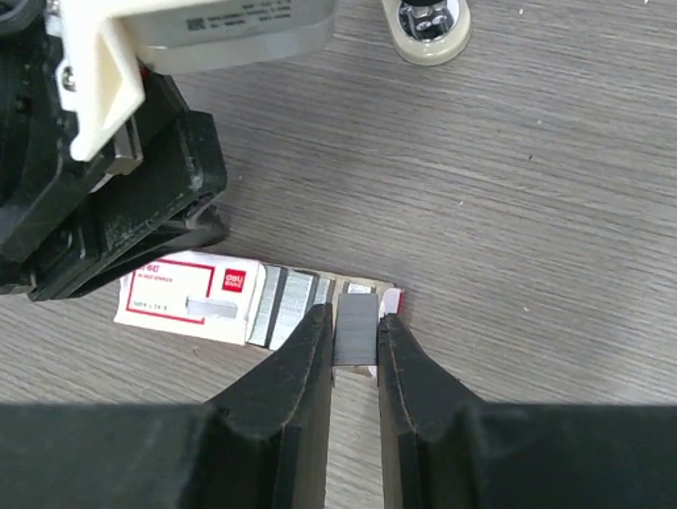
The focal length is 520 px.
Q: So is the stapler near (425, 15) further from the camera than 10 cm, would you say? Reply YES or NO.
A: YES
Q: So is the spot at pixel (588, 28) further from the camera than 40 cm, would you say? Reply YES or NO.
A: NO
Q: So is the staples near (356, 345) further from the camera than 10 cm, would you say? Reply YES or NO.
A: YES
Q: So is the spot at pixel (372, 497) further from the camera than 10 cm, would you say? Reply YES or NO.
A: YES
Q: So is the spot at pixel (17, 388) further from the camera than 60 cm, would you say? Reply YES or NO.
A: NO
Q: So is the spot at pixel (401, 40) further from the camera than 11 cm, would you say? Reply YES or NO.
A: YES
